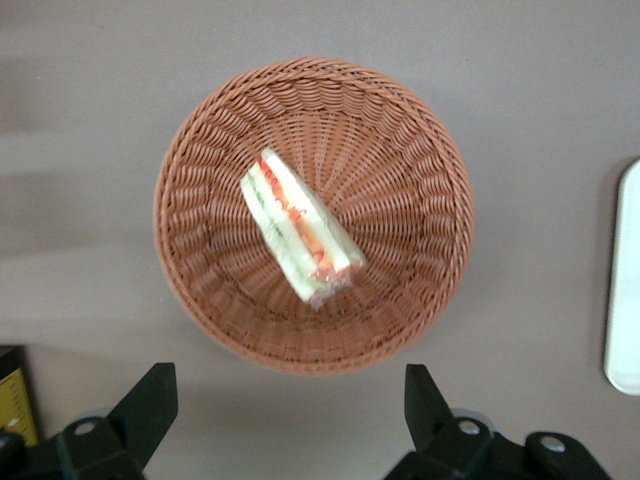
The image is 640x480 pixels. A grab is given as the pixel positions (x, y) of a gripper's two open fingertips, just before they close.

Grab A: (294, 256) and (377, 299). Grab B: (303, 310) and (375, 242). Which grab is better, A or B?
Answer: B

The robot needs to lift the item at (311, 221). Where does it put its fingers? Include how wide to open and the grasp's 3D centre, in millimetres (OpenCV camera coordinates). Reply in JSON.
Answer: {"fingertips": [[268, 274], [369, 243]], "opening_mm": 85, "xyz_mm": [-4, 11, 310]}

